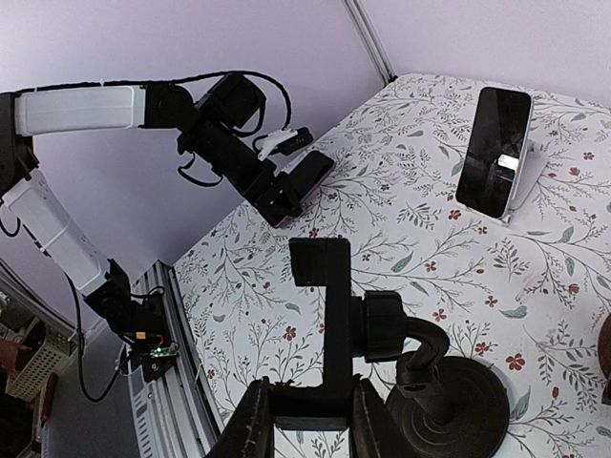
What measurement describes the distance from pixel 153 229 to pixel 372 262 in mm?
500

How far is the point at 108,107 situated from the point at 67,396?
0.634 meters

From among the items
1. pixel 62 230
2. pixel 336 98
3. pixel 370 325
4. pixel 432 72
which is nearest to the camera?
pixel 370 325

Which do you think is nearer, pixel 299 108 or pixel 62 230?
pixel 62 230

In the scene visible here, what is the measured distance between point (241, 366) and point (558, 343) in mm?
356

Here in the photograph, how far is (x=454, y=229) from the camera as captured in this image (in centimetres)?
36.1

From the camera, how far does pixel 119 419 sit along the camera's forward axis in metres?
0.409

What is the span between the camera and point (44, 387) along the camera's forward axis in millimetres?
569

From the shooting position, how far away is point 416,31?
592 mm

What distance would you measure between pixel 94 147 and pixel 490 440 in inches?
29.01

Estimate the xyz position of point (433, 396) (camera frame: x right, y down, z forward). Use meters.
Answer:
(0.073, 0.098, 0.162)

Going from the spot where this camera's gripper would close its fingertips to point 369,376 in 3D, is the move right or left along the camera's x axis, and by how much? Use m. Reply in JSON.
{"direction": "right", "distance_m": 0.061}

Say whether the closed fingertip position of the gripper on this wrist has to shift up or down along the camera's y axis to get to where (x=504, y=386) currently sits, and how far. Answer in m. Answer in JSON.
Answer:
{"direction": "down", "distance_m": 0.084}

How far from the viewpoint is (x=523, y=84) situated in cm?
46.7

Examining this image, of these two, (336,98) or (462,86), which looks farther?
(336,98)

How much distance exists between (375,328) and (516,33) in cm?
57.8

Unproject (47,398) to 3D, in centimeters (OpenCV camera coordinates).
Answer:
(-63.3, 41.6, 53.9)

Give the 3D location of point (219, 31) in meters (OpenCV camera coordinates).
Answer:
(-0.179, -0.399, 0.562)

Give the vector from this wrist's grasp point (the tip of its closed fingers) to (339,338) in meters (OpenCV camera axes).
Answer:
(0.008, -0.019, 0.001)

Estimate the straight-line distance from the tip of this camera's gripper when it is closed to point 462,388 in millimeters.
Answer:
207

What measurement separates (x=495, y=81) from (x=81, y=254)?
2.526ft

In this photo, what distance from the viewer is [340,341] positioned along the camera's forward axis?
0.094 m

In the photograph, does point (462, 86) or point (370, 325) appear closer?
point (370, 325)

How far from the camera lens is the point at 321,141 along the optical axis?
0.676 metres

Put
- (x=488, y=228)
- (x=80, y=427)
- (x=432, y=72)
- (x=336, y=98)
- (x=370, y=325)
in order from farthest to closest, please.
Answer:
(x=336, y=98), (x=432, y=72), (x=80, y=427), (x=488, y=228), (x=370, y=325)

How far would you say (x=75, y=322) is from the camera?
637mm

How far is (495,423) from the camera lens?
196mm
